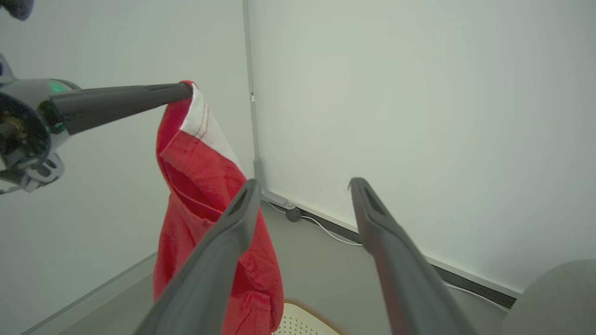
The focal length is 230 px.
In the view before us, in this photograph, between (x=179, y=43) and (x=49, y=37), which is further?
(x=179, y=43)

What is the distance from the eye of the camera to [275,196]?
2.910 ft

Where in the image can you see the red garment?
(195, 181)

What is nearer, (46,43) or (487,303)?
(46,43)

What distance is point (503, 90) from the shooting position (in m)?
0.435

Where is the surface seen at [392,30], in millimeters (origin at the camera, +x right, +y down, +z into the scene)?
(213, -307, 510)

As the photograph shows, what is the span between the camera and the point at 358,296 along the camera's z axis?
0.579m

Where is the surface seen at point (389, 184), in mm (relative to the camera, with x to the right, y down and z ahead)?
(254, 52, 637)

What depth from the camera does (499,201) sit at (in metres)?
0.498

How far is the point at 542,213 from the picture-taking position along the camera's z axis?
45.9cm

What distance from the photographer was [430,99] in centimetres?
51.3

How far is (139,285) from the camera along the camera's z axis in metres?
0.600

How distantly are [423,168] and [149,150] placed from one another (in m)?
0.681

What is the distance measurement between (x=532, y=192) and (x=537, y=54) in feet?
0.888

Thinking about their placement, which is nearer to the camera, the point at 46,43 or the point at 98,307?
the point at 46,43

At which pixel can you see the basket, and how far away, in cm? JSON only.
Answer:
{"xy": [305, 322], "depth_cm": 42.5}

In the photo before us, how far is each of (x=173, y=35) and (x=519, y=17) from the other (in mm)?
719

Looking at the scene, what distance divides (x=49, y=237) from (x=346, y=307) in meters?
0.671

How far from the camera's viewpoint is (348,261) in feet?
2.241
